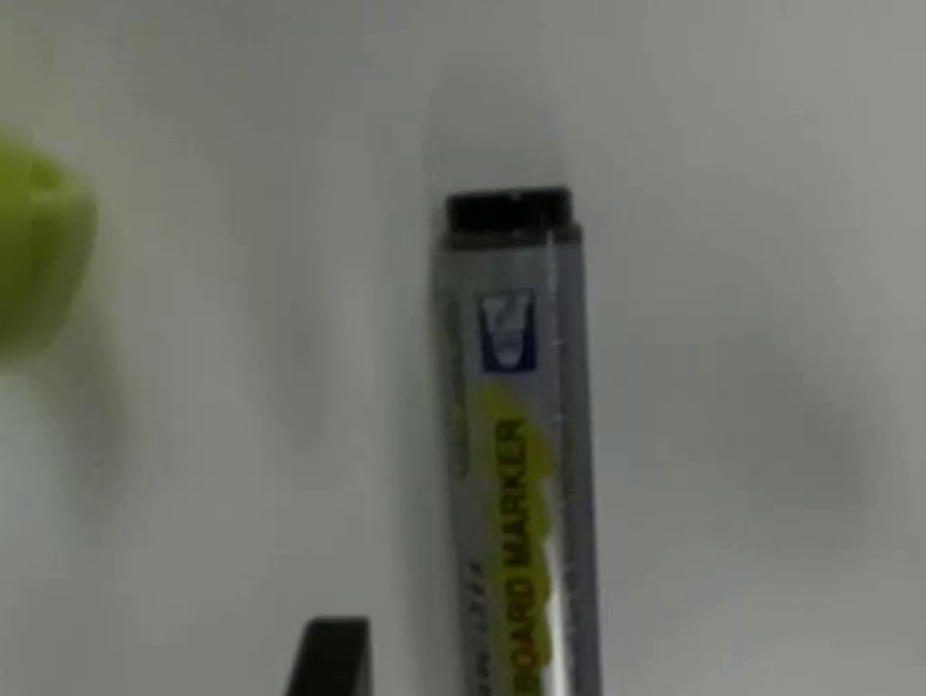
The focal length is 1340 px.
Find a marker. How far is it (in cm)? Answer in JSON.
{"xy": [509, 288], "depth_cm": 16.9}
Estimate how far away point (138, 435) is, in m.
0.193
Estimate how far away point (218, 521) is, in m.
0.195
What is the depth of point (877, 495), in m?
0.192
